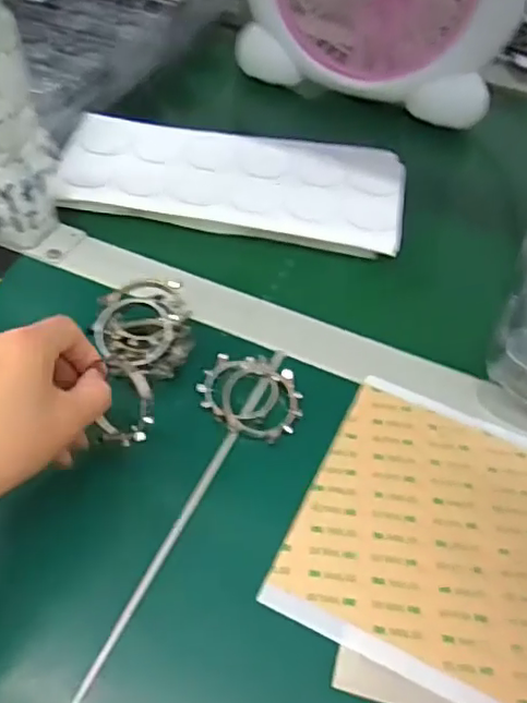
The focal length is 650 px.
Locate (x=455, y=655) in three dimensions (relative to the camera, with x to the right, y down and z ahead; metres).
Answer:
(0.097, 0.154, 0.325)

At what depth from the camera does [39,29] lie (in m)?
0.663

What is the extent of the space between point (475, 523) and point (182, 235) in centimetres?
31.4

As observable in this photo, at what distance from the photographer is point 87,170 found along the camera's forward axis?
0.555 metres

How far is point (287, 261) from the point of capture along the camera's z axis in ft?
1.723

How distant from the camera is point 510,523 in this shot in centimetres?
37.5

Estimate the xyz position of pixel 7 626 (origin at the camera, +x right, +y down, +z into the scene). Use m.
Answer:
(-0.156, 0.168, 0.392)

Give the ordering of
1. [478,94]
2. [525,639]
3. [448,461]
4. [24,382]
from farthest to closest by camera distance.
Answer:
[478,94], [448,461], [525,639], [24,382]

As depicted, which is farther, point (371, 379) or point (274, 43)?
point (274, 43)

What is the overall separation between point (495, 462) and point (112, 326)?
25.4 cm

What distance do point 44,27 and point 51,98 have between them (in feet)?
0.435

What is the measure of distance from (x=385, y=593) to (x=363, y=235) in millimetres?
281

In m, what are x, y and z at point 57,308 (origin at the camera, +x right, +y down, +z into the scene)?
(-0.153, -0.031, 0.484)

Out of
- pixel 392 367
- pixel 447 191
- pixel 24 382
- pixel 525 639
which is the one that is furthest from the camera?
pixel 447 191

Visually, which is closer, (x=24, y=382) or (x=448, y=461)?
(x=24, y=382)

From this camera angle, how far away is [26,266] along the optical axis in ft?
1.617

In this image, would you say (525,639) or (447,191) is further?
(447,191)

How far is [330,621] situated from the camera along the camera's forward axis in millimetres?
331

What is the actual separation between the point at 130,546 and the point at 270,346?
16.3 cm

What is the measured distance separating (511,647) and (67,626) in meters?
0.265

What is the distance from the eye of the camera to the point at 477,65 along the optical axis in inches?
24.77

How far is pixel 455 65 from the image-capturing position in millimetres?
628

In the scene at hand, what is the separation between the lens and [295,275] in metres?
0.522
